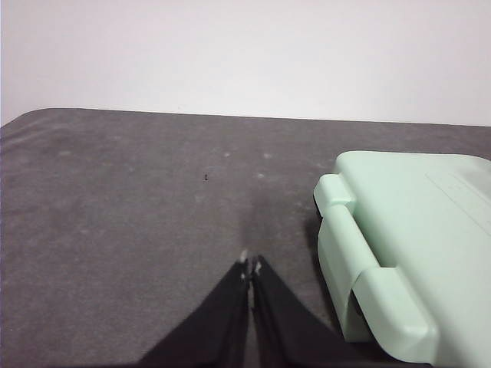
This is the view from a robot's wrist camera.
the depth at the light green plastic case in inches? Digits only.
8.7

